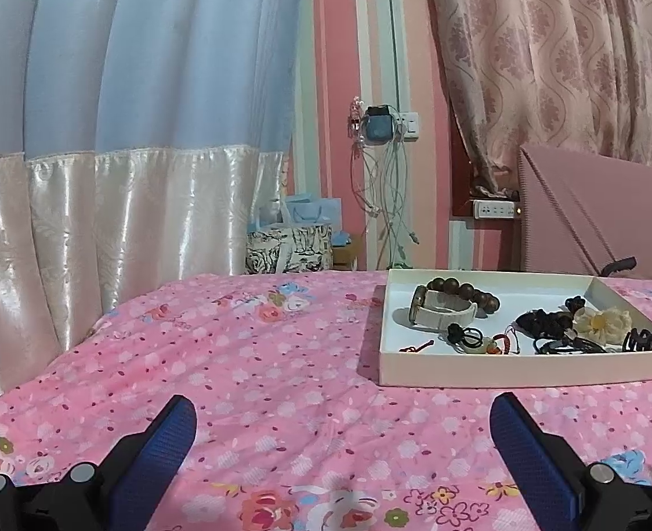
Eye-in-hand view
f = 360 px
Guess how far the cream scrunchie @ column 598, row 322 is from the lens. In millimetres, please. about 322 millimetres
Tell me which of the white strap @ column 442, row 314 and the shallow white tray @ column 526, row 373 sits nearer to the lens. the shallow white tray
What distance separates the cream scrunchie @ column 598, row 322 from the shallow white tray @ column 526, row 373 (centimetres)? about 15.9 centimetres
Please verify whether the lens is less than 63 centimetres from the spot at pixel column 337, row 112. nope
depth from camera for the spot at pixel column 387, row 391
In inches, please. about 11.1 inches
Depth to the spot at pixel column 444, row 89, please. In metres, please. about 1.052 metres
